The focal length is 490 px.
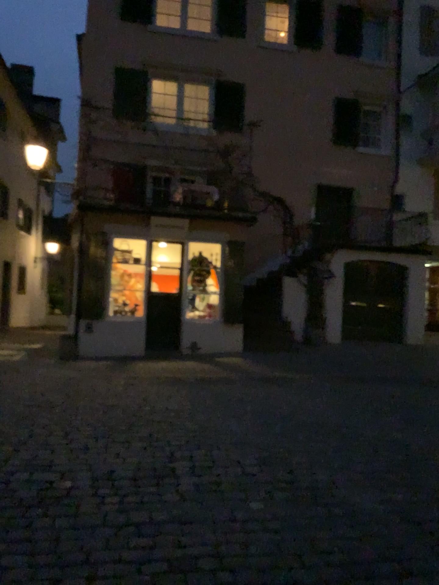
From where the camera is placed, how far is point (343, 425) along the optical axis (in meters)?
4.73

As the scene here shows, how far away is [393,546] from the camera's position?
8.40ft

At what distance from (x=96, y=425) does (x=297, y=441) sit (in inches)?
74.0

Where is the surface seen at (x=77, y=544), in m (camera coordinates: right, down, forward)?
(-0.71, 1.31, 2.49)

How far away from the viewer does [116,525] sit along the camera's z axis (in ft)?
8.80

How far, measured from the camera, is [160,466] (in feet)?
11.8

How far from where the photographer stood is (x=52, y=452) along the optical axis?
12.7ft

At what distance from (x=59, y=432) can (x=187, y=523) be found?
2085 millimetres

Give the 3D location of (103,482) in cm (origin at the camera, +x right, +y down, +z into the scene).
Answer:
(-77, 130, 327)

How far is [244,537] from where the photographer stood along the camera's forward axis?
261cm

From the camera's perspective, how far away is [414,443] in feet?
14.0

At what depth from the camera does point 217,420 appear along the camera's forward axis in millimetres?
4828

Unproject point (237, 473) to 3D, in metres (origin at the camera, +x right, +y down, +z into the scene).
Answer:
(0.14, 1.33, 3.49)

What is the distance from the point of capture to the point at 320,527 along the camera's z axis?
273 centimetres
